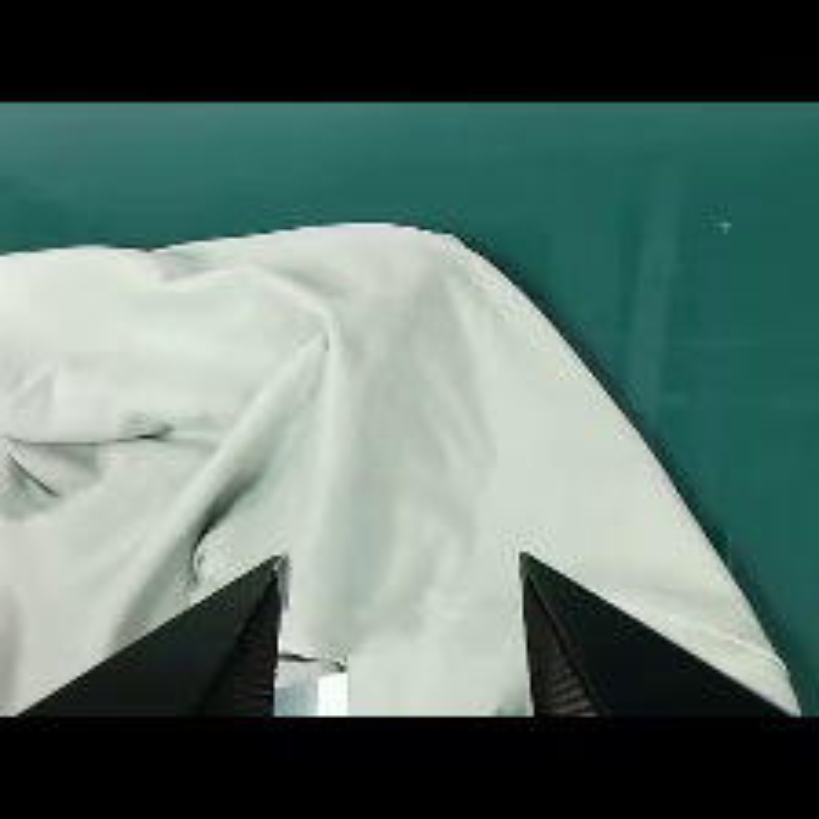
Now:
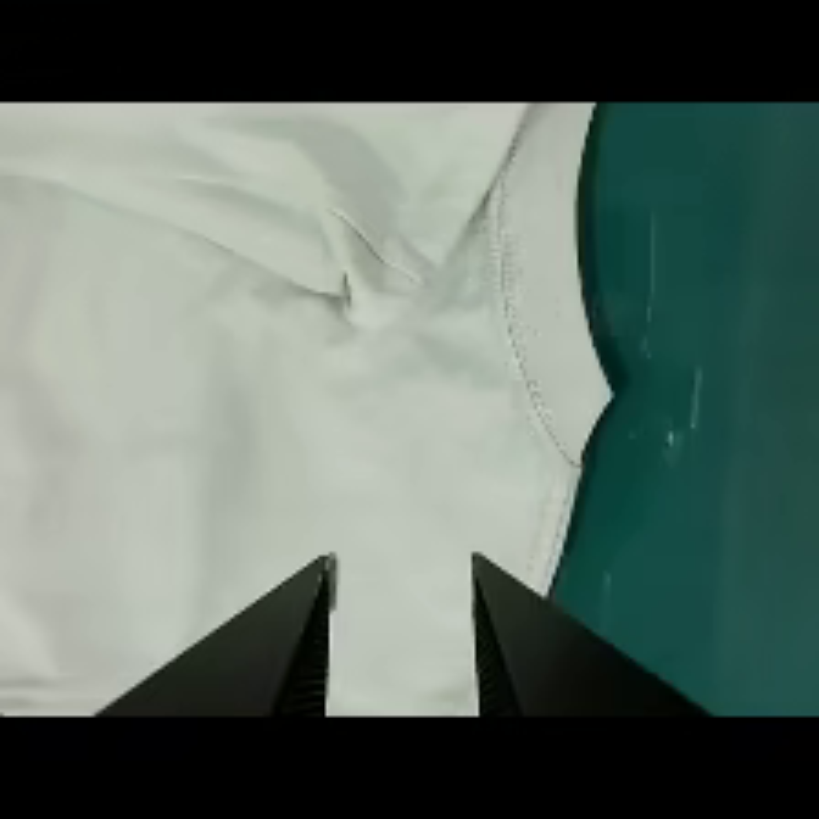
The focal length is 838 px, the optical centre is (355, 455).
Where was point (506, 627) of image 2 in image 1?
on the gripper
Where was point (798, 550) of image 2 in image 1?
out of view
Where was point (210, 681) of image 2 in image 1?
on the gripper
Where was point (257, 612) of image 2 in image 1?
on the gripper
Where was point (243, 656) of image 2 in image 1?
on the gripper
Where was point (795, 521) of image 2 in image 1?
out of view
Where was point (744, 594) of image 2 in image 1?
out of view
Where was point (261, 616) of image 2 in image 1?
on the gripper
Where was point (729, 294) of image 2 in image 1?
out of view
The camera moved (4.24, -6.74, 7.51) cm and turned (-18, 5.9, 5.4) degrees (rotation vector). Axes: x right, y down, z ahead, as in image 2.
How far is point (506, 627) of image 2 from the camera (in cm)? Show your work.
In image 1: it moves with the camera, so can't triangulate
Depth by eye ≈ 13.1 cm
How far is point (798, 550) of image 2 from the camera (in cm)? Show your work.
In image 1: out of view, so can't triangulate
Depth by eye ≈ 32.1 cm
